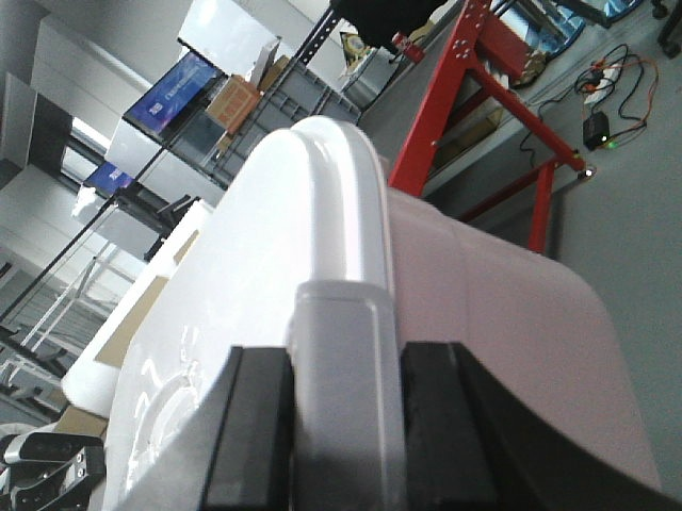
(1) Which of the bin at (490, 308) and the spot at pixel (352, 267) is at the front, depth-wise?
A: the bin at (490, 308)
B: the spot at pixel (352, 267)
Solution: B
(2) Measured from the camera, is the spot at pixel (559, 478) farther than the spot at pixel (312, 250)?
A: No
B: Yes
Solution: A
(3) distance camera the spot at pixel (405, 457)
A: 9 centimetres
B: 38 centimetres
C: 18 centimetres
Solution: A
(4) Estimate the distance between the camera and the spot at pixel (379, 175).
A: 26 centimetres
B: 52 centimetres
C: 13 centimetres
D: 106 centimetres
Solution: C
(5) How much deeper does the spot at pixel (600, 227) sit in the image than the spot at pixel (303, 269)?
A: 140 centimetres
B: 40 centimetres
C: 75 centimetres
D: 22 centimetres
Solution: A
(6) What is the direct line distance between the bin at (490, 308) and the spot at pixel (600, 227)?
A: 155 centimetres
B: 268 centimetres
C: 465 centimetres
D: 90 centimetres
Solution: A
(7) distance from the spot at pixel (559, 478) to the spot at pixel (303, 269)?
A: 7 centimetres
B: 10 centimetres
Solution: A
